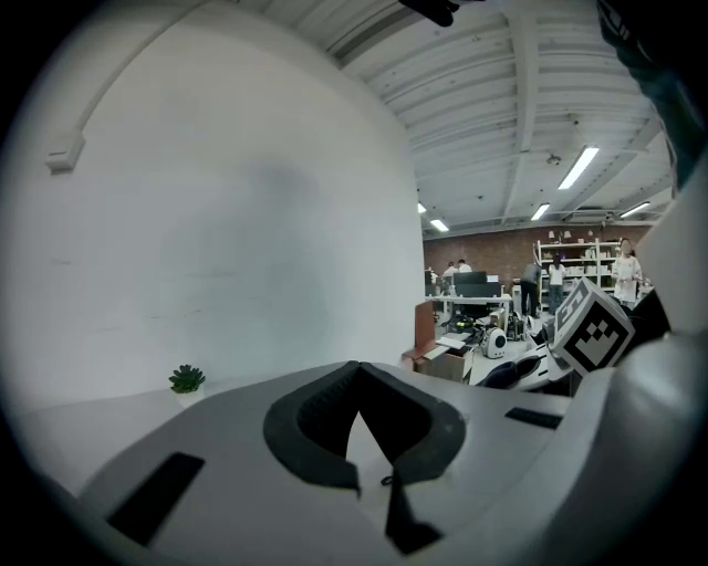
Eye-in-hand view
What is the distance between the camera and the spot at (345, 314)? approx. 0.686 m
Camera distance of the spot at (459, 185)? approx. 2.558 m
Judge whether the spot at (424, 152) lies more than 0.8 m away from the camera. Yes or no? yes
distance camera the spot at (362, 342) approx. 0.761 m
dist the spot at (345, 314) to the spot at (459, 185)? approx. 3.320 m
